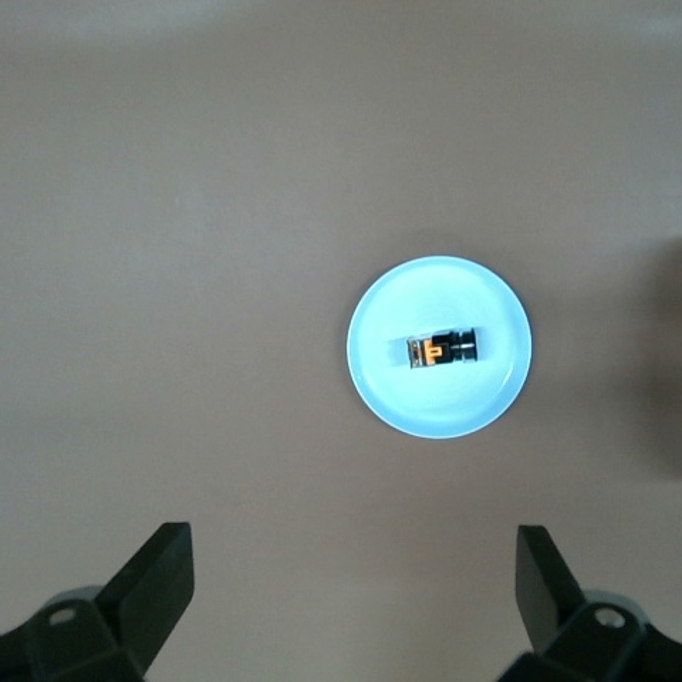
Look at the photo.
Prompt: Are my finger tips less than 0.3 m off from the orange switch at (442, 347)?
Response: No.

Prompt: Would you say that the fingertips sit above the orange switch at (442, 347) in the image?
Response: No.

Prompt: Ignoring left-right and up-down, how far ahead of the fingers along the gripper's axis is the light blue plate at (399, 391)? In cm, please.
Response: 41.3 cm.

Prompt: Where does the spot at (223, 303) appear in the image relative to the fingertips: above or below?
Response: Above.

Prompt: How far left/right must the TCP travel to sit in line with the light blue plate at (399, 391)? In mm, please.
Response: Right: 20 mm.

